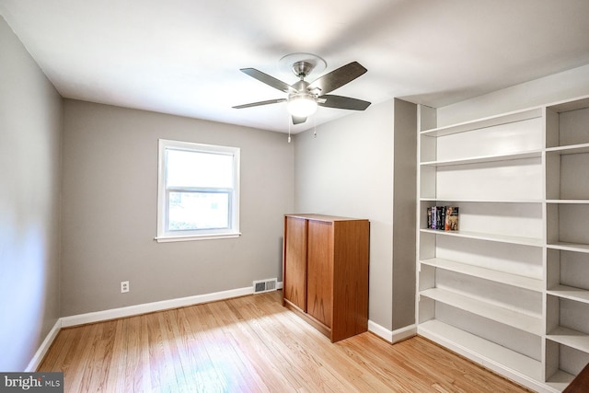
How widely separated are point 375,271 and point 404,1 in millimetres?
2311

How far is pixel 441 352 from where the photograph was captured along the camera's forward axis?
96.3 inches

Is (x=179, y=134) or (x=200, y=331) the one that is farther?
(x=179, y=134)

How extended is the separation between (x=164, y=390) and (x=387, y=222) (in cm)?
232

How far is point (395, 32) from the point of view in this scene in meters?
1.56

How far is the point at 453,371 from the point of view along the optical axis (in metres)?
2.17

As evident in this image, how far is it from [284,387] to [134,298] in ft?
6.99

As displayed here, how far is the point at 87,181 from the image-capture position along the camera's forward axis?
2.84 m

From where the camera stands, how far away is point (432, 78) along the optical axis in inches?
84.9

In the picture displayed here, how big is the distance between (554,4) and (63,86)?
3622 mm

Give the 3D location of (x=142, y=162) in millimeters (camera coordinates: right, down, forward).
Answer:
(-1811, -405, 3109)

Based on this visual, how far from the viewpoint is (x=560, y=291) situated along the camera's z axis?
73.9 inches

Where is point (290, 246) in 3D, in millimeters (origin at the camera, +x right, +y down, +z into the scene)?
(-53, 638, 3359)

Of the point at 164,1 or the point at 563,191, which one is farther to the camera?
the point at 563,191

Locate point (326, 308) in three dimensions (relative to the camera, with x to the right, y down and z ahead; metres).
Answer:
(0.33, 1.15, 2.69)

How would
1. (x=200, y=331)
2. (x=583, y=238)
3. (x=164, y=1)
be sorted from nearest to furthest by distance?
(x=164, y=1) → (x=583, y=238) → (x=200, y=331)

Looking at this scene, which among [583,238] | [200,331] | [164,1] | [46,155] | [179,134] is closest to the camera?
[164,1]

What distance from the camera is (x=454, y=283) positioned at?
2.70 meters

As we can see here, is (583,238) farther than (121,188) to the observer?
No

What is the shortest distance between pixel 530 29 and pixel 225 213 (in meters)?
3.43

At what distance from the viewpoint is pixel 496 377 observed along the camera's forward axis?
2096mm

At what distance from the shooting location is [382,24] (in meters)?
1.49

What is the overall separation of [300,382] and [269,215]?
7.64ft
